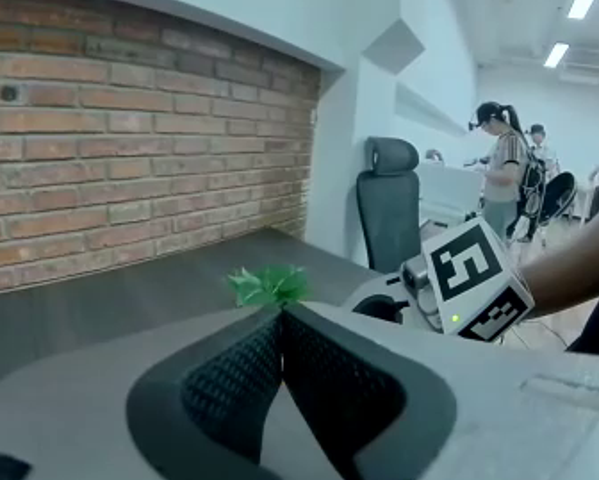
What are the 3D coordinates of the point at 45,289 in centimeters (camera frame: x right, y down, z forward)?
(-58.4, 15.7, 50.3)

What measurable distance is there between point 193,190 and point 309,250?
1.401 ft

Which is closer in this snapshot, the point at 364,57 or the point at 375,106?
the point at 364,57

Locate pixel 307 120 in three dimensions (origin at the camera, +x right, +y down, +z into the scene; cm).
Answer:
(3.7, -49.5, 104.3)

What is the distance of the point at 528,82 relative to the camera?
335.4 cm

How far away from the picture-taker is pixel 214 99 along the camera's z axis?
0.690 meters

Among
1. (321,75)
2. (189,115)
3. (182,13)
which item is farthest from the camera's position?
(321,75)

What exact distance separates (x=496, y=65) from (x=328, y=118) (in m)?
4.891

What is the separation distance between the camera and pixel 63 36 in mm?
337

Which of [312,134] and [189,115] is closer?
[189,115]

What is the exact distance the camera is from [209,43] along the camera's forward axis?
1.964 ft

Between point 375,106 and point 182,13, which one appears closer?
point 182,13

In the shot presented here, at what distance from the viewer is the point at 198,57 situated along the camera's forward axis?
1.954ft

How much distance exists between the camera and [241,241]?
36.34 inches

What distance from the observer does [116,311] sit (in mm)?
525

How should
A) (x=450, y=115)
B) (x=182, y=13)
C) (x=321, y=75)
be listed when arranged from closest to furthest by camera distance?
(x=182, y=13) < (x=321, y=75) < (x=450, y=115)

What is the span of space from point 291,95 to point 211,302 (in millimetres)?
778

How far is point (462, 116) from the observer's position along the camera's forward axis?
3.126m

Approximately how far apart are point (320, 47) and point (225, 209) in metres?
0.657

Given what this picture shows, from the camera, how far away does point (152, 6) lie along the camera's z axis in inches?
15.69

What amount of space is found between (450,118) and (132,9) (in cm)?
302.4

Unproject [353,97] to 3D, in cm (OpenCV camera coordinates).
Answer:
(22.5, -55.5, 95.1)

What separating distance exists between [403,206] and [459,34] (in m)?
2.919
